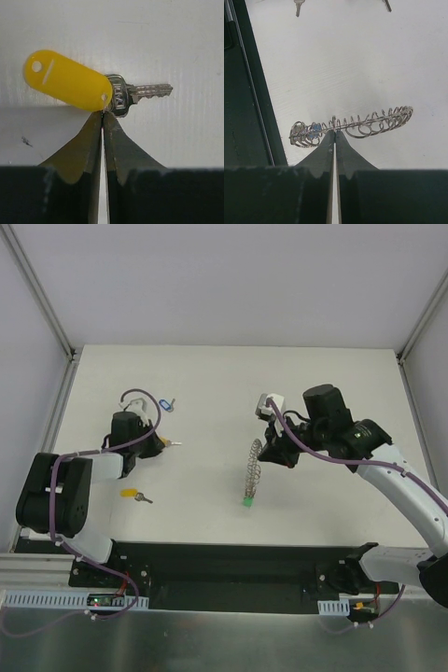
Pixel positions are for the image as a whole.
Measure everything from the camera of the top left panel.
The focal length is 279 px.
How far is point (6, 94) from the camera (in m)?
0.142
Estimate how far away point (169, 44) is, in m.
0.177
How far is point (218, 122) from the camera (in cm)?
19.6
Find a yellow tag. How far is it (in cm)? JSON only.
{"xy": [68, 80], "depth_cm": 14.8}
